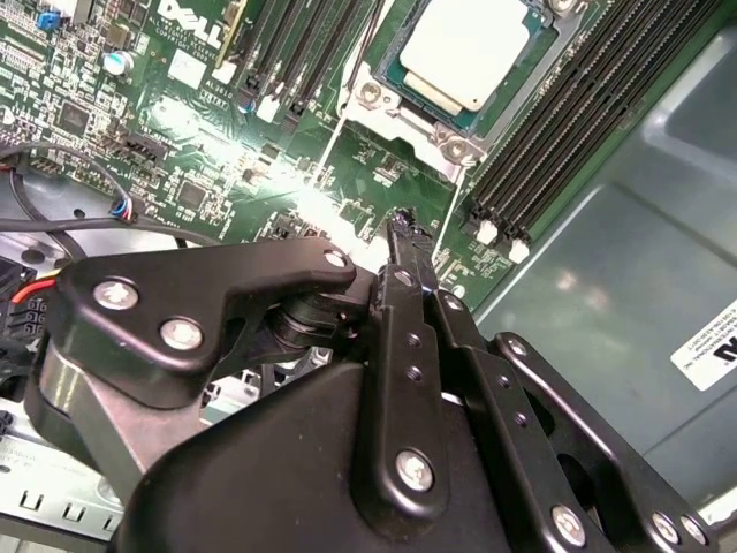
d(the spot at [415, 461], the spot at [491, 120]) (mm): 179
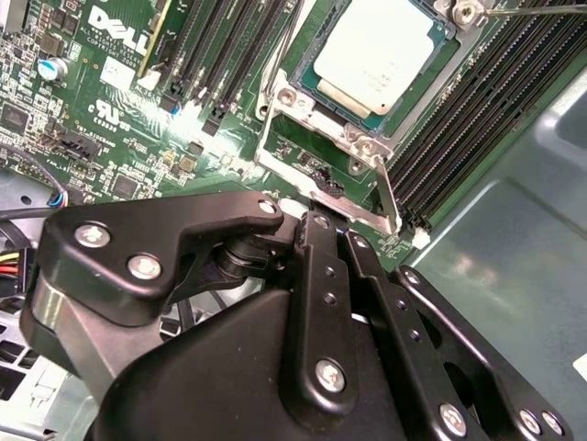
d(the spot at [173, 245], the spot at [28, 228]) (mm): 189
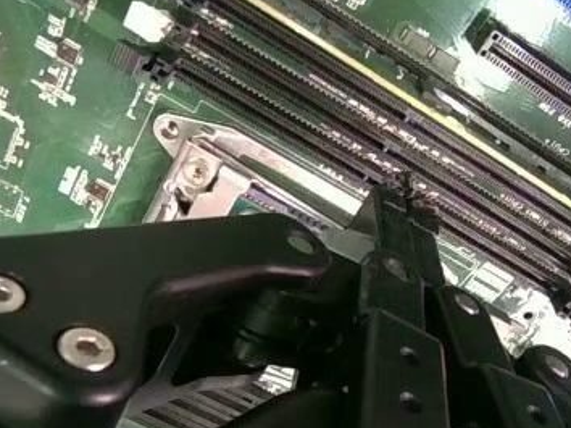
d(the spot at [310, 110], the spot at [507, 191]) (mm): 60
